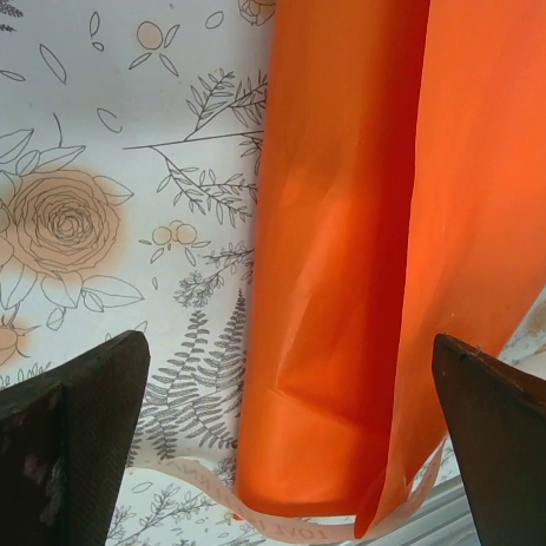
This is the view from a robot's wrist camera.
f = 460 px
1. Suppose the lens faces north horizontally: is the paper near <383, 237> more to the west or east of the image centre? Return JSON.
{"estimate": "east"}
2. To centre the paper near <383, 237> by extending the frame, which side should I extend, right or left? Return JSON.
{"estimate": "right"}
